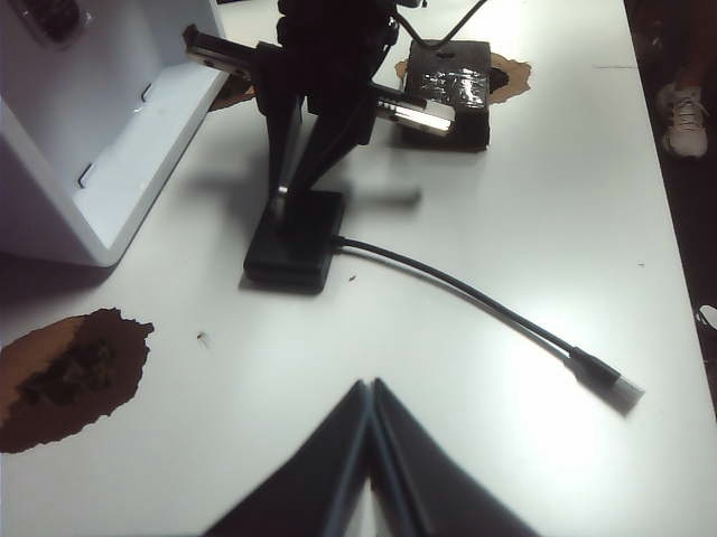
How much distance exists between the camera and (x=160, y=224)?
36.3 centimetres

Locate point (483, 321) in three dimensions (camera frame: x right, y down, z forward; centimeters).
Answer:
(6.8, 3.1, 30.0)

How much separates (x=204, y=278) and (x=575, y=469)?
244 mm

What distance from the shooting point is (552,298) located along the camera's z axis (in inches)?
12.03

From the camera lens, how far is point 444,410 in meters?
0.276

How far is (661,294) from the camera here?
30.0 cm

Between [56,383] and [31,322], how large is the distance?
2.02 inches

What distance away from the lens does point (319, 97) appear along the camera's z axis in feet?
0.973

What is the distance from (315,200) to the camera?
1.109 feet

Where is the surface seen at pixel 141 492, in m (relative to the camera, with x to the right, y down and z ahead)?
(-0.120, 0.119, 0.272)

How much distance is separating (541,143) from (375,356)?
20.9 centimetres

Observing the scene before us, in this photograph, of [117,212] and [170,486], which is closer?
[170,486]

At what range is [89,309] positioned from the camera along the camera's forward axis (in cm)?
33.1

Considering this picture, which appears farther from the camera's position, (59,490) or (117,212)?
(117,212)

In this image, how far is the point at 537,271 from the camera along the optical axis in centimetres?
31.7

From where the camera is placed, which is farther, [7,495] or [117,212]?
[117,212]

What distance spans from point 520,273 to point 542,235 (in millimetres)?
35

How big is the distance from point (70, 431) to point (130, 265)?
110 mm

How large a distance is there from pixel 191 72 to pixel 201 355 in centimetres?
25.1

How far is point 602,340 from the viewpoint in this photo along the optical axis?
28.6 cm

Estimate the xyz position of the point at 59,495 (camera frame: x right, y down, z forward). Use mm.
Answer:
(-166, 121, 274)
